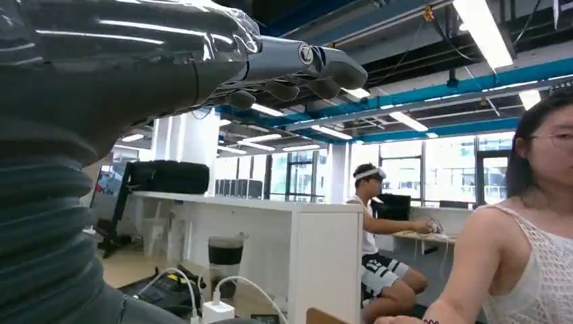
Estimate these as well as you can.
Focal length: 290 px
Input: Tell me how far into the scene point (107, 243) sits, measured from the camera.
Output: ~103.6 cm.
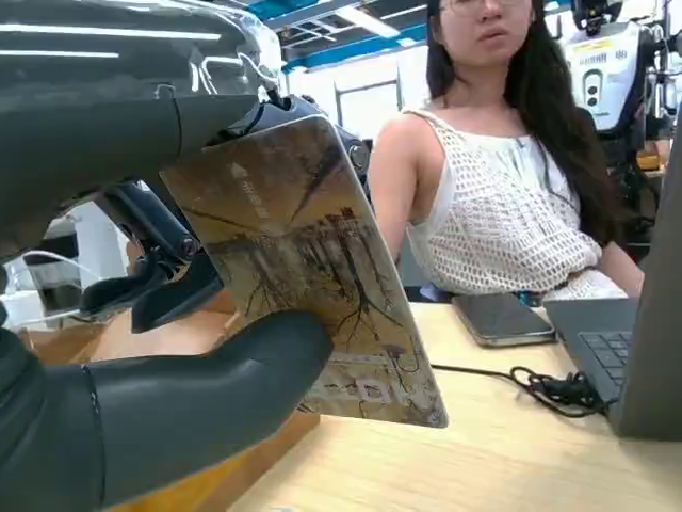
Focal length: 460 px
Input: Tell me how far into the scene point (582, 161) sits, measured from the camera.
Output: ~78.9 cm.
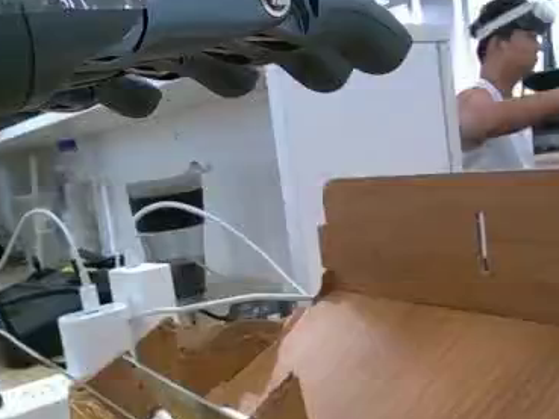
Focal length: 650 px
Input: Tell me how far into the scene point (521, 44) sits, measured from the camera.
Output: ~208.4 cm.
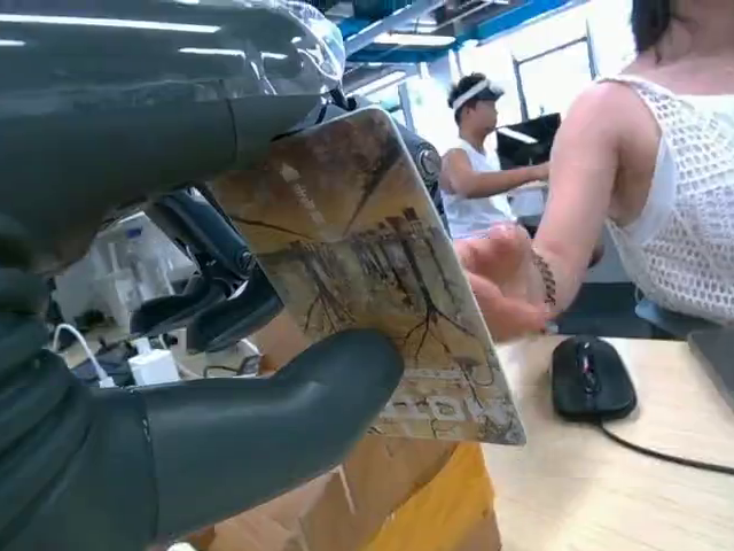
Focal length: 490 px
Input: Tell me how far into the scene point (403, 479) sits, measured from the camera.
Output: ~23.4 cm.
